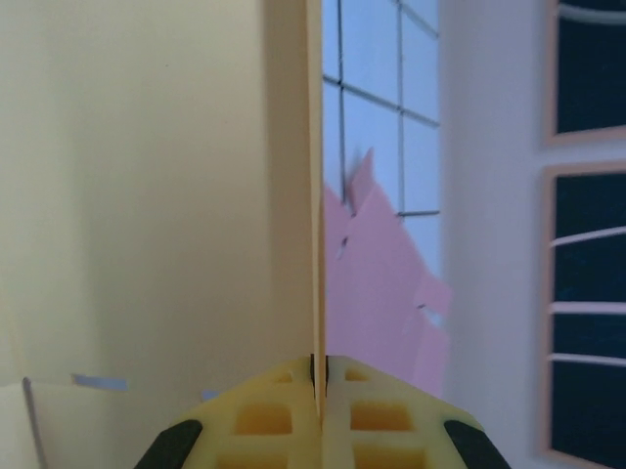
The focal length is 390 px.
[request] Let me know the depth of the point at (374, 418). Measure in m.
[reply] 0.071
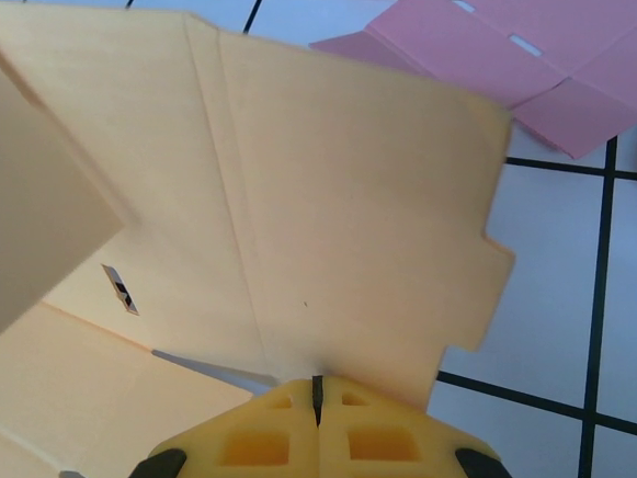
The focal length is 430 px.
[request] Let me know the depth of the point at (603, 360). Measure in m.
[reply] 0.159
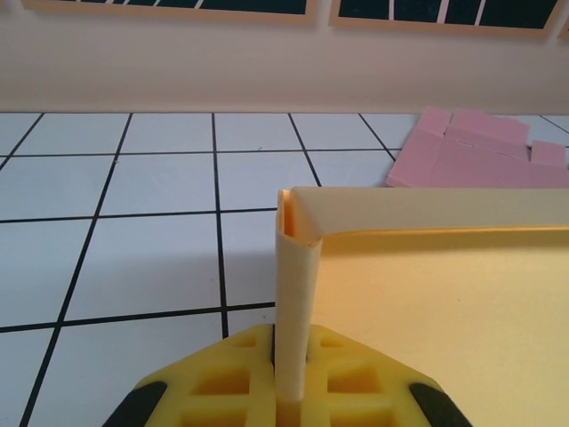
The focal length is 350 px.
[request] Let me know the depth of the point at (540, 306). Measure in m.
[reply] 0.132
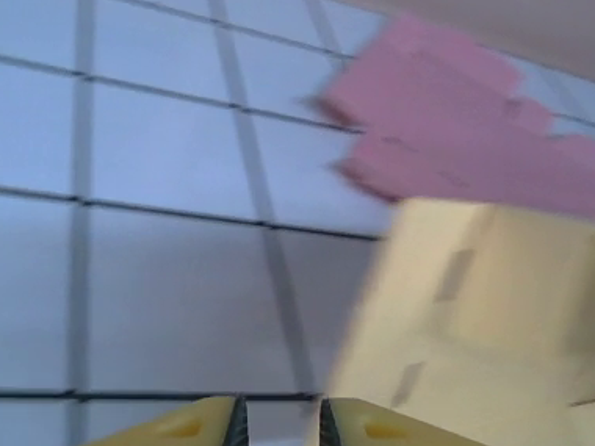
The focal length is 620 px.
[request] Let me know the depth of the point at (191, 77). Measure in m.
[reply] 0.400
